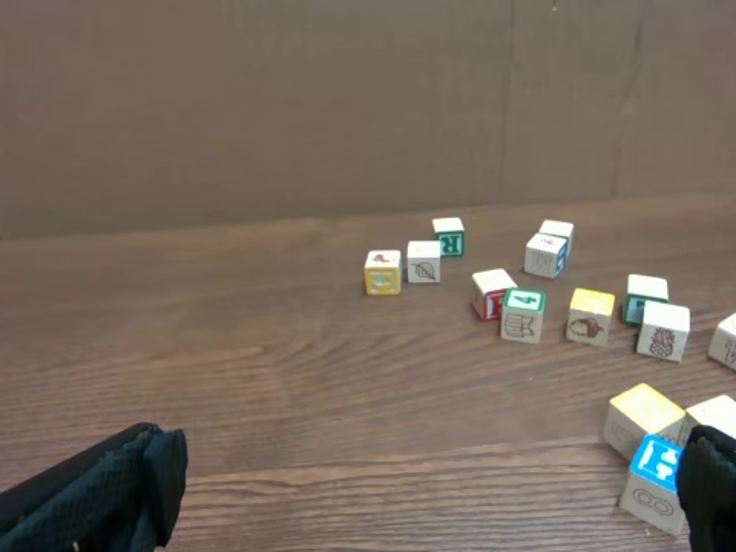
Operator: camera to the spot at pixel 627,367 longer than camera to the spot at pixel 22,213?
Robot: No
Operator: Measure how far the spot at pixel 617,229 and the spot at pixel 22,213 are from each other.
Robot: 73.6 cm
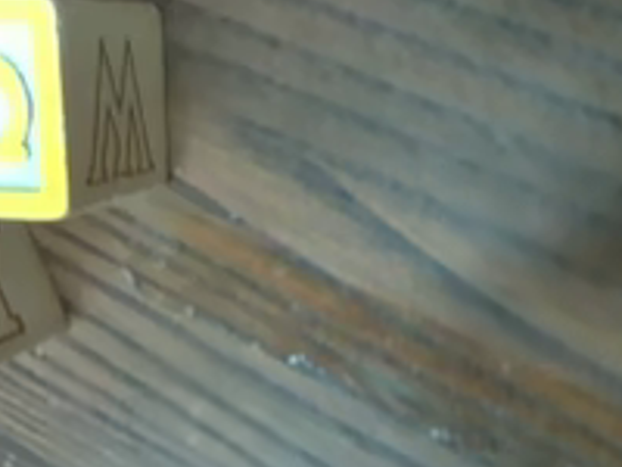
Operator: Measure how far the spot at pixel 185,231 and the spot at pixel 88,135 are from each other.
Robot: 3.1 cm
